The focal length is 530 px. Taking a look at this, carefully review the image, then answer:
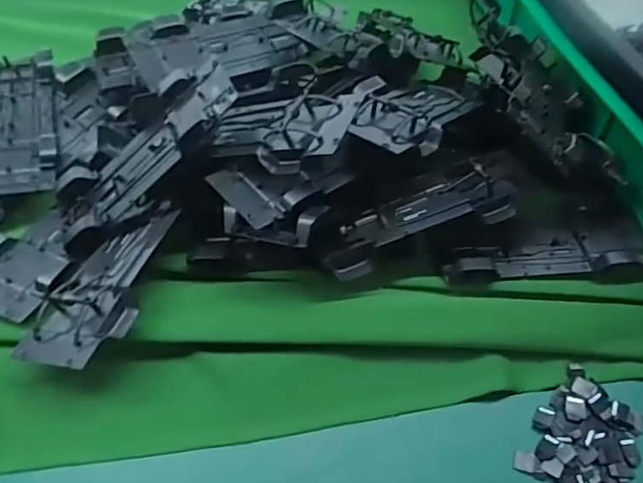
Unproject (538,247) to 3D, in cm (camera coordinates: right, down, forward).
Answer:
(19.5, 0.6, 46.5)

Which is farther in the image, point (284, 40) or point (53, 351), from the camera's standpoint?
point (284, 40)

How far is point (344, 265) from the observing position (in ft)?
1.412

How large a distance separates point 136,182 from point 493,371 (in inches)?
12.93

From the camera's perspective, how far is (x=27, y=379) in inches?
16.52

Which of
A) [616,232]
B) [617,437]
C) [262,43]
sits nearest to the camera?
[617,437]

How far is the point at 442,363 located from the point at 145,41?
400 mm

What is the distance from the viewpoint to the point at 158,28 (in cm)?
51.7

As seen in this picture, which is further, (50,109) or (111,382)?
(50,109)

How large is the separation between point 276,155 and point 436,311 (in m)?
0.179

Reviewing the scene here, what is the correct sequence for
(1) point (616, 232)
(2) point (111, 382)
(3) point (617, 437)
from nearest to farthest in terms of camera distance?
(3) point (617, 437) < (2) point (111, 382) < (1) point (616, 232)

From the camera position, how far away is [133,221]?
46.9 centimetres

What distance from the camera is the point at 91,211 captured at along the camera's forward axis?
1.551 ft

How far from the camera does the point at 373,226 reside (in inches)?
17.13

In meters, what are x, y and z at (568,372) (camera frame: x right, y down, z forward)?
(0.196, 0.104, 0.408)

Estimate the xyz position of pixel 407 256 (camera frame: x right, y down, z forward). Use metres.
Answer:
(0.076, 0.013, 0.467)

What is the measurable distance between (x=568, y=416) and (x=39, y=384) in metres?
0.398

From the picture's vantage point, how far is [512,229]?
0.463 metres

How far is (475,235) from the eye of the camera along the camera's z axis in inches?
18.16

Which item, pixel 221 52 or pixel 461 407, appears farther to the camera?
pixel 221 52

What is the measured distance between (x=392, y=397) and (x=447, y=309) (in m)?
0.084

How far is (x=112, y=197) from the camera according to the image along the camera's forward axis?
18.46 inches

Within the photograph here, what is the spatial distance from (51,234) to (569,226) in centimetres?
46.2
